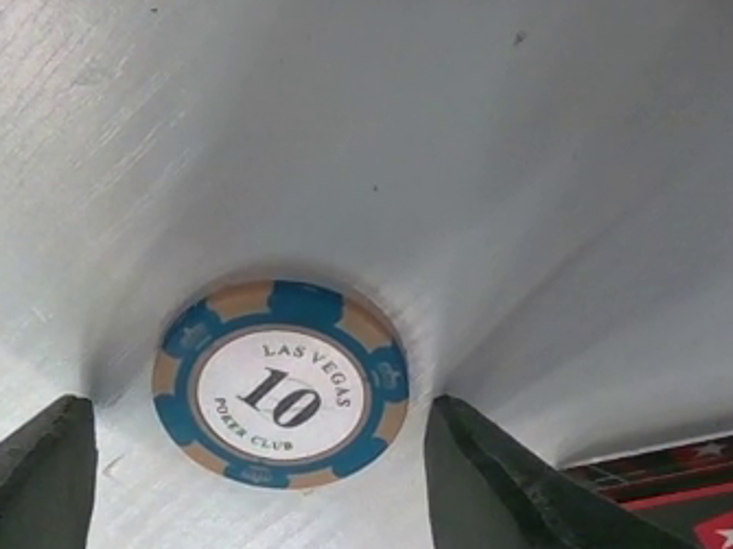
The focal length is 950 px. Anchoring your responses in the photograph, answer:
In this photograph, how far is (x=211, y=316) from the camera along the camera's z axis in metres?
0.139

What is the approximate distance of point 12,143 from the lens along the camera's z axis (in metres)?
0.125

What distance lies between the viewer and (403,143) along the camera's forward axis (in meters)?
0.127

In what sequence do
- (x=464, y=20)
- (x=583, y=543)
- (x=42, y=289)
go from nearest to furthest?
(x=583, y=543) → (x=464, y=20) → (x=42, y=289)

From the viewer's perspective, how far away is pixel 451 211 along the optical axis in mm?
132

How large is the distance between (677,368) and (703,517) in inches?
1.03

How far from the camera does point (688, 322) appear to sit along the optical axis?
143 millimetres

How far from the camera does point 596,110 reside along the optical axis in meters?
0.125

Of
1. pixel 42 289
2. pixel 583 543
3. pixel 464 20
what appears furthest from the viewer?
pixel 42 289

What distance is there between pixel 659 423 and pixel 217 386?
0.070 meters

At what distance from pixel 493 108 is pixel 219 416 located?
0.213 feet

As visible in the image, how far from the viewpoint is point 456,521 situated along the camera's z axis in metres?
0.127

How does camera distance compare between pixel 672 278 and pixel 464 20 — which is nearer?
pixel 464 20

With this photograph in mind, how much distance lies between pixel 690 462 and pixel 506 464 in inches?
2.11

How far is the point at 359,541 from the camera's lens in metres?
0.168

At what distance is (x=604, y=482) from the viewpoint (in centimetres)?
15.4

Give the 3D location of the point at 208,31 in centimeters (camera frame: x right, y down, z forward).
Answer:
(-2.0, -3.0, 11.8)

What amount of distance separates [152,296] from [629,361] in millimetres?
73

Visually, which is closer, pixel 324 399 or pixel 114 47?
pixel 114 47

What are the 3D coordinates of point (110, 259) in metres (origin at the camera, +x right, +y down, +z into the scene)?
(-0.038, -0.002, 0.135)

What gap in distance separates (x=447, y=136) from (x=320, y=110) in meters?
0.017

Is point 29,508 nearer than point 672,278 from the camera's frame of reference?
Yes

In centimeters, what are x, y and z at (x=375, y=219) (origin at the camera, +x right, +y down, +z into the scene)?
(0.1, -0.8, 13.3)
